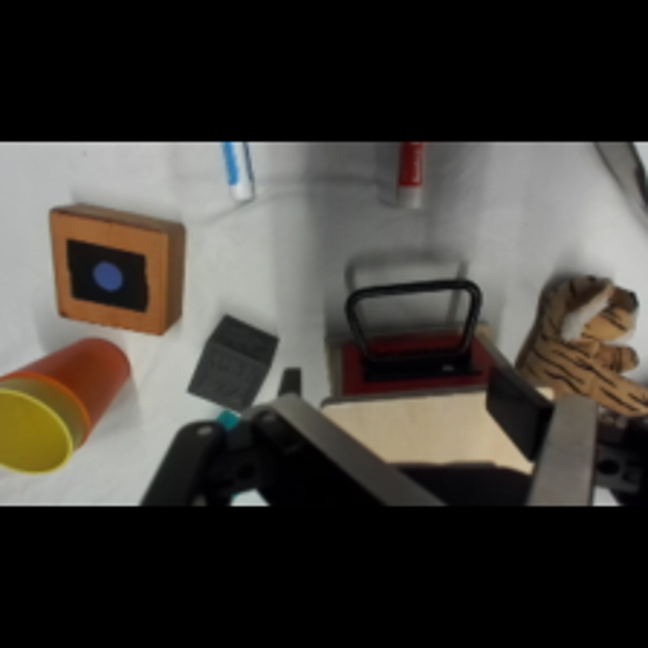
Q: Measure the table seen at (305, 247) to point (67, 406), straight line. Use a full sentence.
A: As the crow flies, the table seen at (305, 247) to point (67, 406) is 22.3 cm.
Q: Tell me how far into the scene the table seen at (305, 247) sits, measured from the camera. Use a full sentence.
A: The distance from the camera to the table seen at (305, 247) is 30.6 cm.
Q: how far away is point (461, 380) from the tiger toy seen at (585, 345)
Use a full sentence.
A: A string stretched from the tiger toy seen at (585, 345) to point (461, 380) would measure 12.0 cm.
